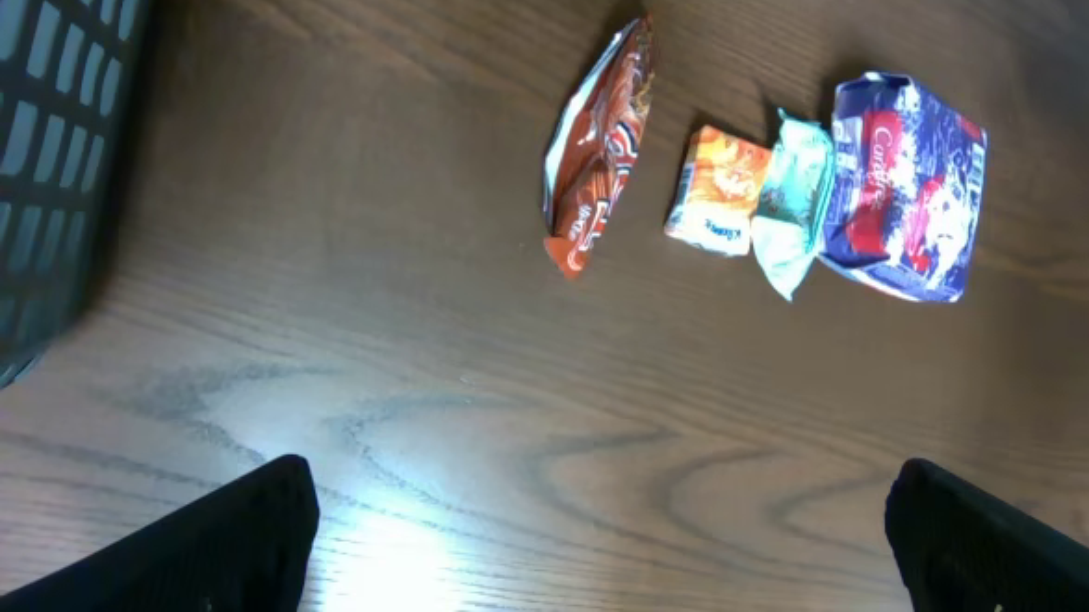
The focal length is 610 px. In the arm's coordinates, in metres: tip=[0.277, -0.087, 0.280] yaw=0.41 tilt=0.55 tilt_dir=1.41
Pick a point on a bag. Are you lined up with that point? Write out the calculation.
Bag: at (598, 149)
Going straight down, the gripper lands at: (447, 334)
Error right in the picture ≈ 0.087 m
Error up in the picture ≈ 0.116 m
Picture right, in the arm's axes = (cos(yaw), sin(yaw)) = (cos(0.41), sin(0.41)) = (0.917, 0.399)
Picture up, in the arm's axes = (-sin(yaw), cos(yaw)) = (-0.399, 0.917)
Move = error right · picture right + error up · picture up = 0.087 · (0.917, 0.399) + 0.116 · (-0.399, 0.917) = (0.033, 0.141) m
Goal = tip + move = (0.277, -0.087) + (0.033, 0.141) = (0.310, 0.054) m
Distance to move = √(0.033² + 0.141²) = 0.145 m
Lined up (within 0.02 m)? 0.145 ≥ 0.02, so no
